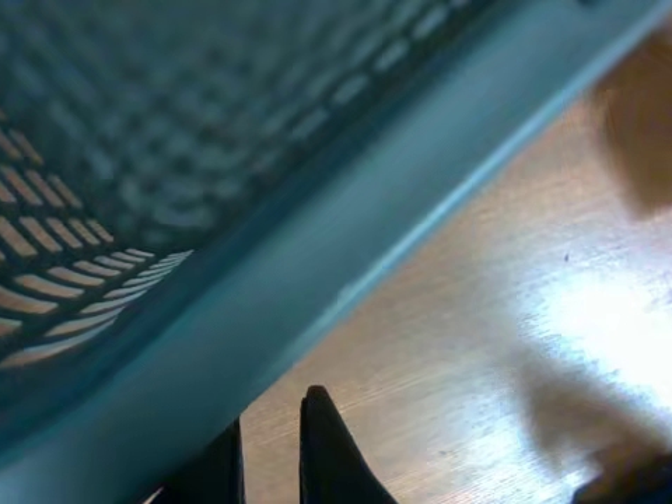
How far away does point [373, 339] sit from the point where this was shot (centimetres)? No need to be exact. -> 35
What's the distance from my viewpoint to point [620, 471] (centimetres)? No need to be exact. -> 38
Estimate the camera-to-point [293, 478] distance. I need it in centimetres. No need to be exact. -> 33
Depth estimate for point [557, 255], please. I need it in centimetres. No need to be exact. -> 37
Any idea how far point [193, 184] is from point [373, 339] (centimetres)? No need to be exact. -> 17
